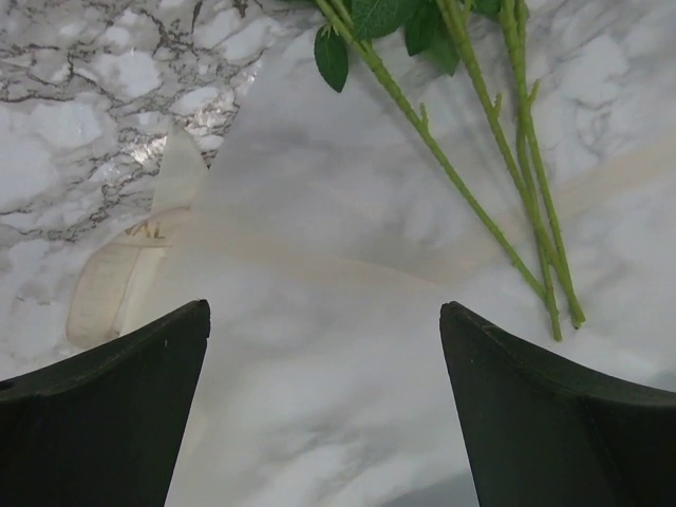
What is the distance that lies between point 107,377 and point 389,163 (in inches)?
7.79

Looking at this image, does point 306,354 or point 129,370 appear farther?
point 306,354

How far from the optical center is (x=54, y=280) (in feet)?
0.783

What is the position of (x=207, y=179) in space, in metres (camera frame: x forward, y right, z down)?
(0.233, -0.075, -0.045)

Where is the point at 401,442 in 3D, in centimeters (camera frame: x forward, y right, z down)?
(32.3, 4.8, 14.4)

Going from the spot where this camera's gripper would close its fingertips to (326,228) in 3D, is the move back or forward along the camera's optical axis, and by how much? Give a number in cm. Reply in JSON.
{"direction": "forward", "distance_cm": 10.6}

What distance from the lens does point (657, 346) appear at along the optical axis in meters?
0.334

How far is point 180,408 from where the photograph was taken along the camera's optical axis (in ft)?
0.404

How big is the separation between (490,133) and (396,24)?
8.9 cm

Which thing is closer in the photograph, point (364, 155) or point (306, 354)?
point (364, 155)

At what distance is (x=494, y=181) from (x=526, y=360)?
0.196 metres

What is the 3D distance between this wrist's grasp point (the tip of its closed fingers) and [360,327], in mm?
138

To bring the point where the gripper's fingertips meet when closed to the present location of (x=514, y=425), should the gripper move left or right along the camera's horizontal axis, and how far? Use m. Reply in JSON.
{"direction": "right", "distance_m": 0.043}

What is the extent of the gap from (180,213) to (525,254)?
0.740ft

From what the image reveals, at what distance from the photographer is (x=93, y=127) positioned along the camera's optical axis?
216 millimetres

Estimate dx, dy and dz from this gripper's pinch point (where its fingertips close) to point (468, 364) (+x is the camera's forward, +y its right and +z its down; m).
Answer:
(-0.032, 0.043, 0.012)

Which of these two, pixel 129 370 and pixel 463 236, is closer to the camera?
pixel 129 370

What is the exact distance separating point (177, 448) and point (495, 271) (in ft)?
0.754

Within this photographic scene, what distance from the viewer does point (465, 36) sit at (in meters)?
0.202

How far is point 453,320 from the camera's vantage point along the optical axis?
0.133 metres

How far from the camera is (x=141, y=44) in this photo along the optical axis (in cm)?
20.7

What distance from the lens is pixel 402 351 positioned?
0.965 ft

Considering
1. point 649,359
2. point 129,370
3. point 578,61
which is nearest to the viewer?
point 129,370

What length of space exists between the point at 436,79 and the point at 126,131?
0.572ft

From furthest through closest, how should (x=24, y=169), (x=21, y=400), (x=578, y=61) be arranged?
(x=578, y=61), (x=24, y=169), (x=21, y=400)

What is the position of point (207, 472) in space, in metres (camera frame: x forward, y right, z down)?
(0.302, -0.098, 0.158)

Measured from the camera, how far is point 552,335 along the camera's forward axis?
1.023ft
